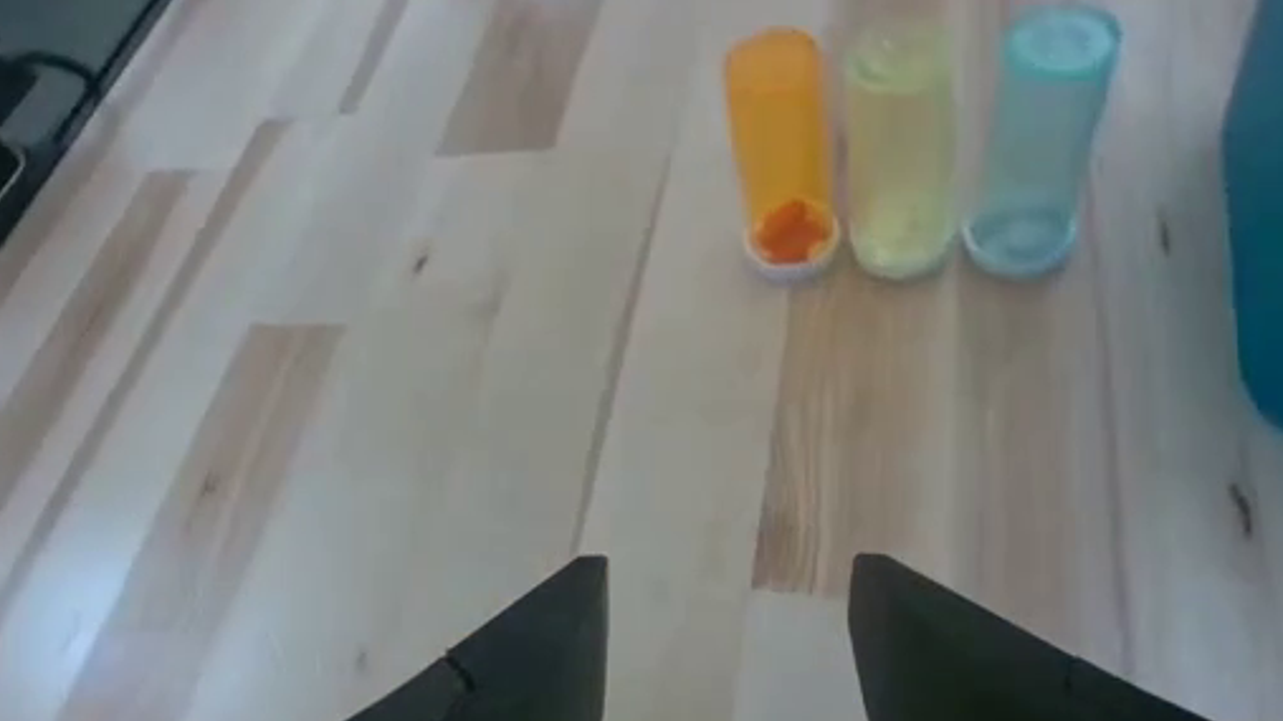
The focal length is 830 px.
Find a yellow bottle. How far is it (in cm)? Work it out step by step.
Location: (899, 158)
Edge pixels: (845, 151), (954, 147)
Apparent size = √((954 − 845)² + (151 − 147)²) = 109 px
Real size ≈ 2.5 cm
Depth = focal length × real size / apparent size = 830 × 2.5 / 109 = 19.0 cm
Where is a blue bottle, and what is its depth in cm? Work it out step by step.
Location: (1043, 137)
Edge pixels: (991, 130), (1090, 151)
Apparent size = √((1090 − 991)² + (151 − 130)²) = 101 px
Real size ≈ 2.3 cm
Depth = focal length × real size / apparent size = 830 × 2.3 / 101 = 18.9 cm
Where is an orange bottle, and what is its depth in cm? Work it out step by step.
Location: (783, 150)
Edge pixels: (735, 157), (831, 146)
Apparent size = √((831 − 735)² + (157 − 146)²) = 97 px
Real size ≈ 2.3 cm
Depth = focal length × real size / apparent size = 830 × 2.3 / 97 = 19.7 cm
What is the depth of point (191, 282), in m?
0.290
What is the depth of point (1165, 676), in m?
0.162
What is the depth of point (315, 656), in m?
0.207
